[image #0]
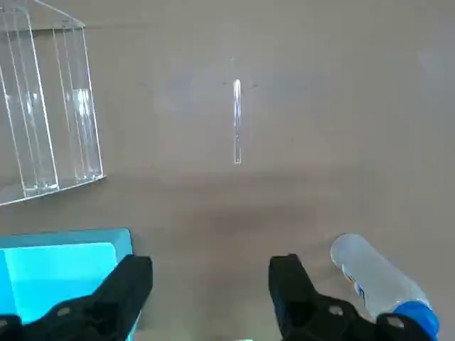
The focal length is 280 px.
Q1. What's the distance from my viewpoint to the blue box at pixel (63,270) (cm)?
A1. about 61.4 cm

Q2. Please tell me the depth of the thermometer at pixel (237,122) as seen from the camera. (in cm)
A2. about 58.4 cm

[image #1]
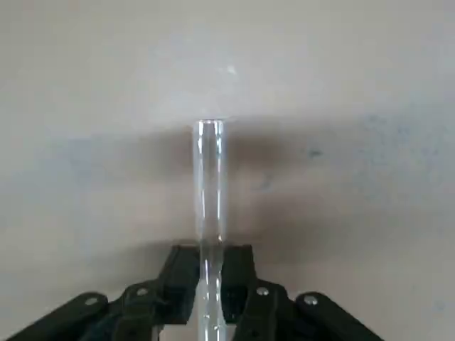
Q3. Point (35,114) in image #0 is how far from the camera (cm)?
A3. about 58.4 cm

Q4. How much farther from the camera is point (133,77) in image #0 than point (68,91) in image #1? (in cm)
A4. 40.5 cm

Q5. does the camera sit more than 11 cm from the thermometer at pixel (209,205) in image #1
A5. yes

